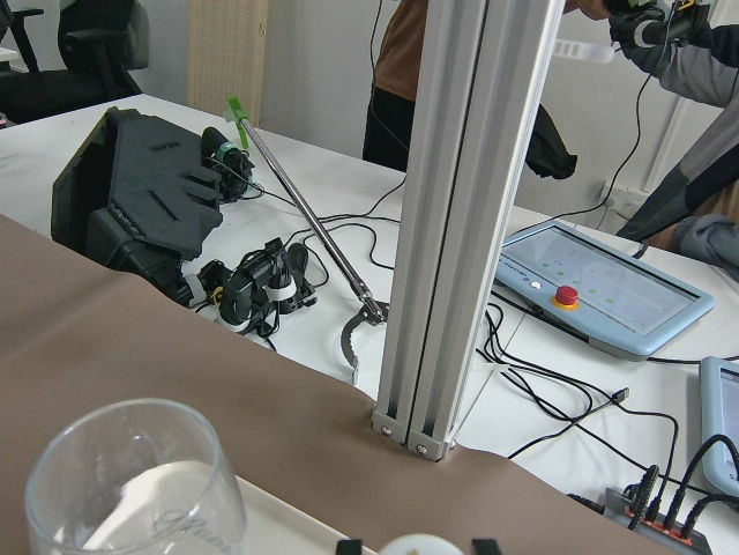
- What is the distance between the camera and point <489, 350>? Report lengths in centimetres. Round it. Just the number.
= 70
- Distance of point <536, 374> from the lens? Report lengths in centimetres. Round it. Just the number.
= 67
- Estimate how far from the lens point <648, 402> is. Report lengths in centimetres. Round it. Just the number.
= 65
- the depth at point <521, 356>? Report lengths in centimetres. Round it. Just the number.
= 70
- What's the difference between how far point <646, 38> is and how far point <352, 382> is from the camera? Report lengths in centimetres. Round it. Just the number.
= 31
